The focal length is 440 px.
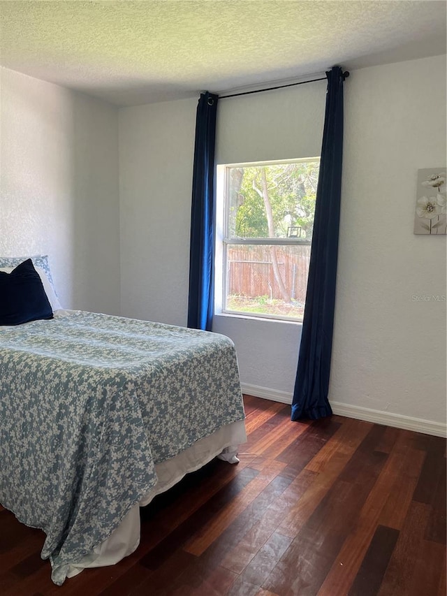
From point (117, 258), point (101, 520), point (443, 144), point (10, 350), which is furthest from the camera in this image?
point (117, 258)

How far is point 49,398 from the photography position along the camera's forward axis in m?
1.88

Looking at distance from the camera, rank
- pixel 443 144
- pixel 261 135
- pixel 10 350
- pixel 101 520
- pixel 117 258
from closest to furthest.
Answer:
pixel 101 520
pixel 10 350
pixel 443 144
pixel 261 135
pixel 117 258

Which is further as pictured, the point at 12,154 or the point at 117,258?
the point at 117,258

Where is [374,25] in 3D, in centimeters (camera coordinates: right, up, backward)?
(83, 149, -243)

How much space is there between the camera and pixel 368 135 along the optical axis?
10.2 feet

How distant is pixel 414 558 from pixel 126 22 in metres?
2.99

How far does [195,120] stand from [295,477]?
9.45 feet

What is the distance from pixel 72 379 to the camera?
6.01 ft

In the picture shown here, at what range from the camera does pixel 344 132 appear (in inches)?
125

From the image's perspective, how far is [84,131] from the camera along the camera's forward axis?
12.6 ft

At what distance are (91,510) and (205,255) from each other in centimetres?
228

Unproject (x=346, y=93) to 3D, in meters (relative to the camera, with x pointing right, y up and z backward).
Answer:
(0.87, 1.44, -3.14)

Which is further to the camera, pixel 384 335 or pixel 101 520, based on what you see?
pixel 384 335

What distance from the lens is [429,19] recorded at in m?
2.33

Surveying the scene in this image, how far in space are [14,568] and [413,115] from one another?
3303 mm

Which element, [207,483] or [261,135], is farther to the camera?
[261,135]

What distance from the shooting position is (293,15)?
2.33m

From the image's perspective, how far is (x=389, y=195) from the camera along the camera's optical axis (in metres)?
3.07

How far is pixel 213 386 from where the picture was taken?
237 centimetres

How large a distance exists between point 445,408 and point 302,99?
2421mm

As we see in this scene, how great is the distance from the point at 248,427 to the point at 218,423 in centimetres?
78

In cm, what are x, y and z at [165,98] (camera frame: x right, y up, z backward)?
(-50, 172, -383)
